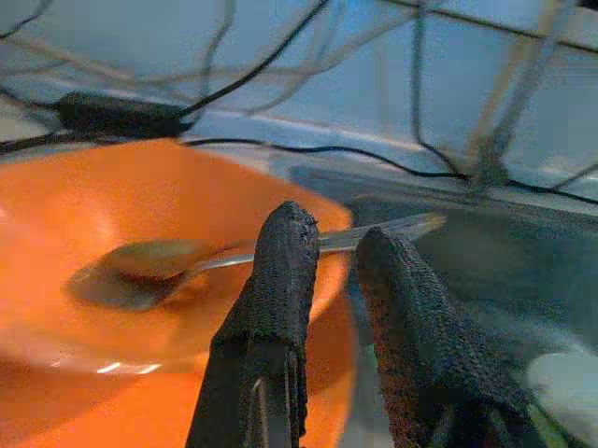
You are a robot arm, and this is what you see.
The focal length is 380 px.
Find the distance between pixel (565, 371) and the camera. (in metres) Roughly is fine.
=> 0.48
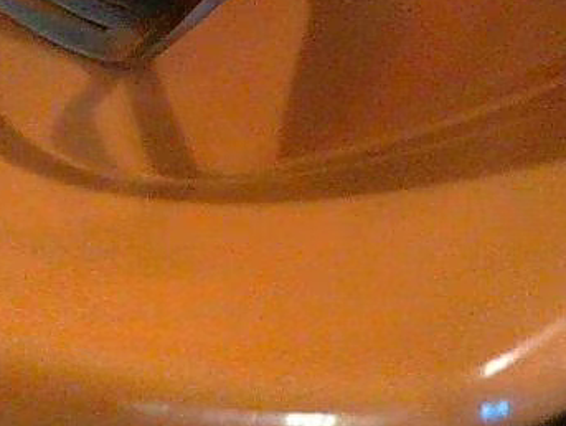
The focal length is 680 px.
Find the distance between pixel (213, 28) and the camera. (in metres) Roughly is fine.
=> 0.13
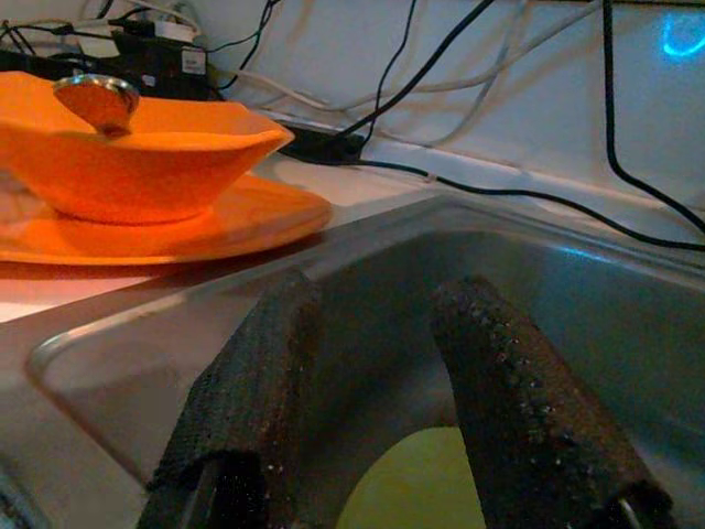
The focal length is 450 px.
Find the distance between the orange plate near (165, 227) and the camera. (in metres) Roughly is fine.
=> 0.25
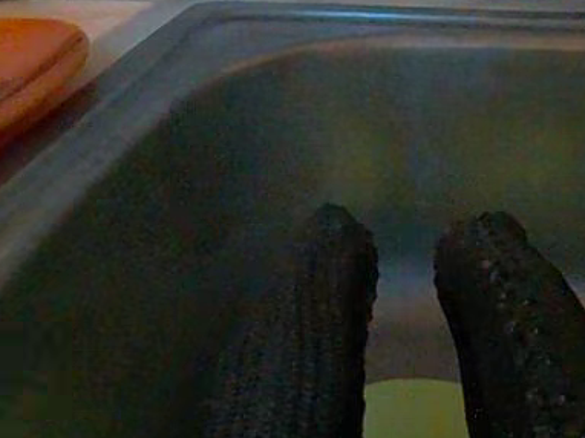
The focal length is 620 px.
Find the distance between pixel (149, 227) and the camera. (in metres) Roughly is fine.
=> 0.23
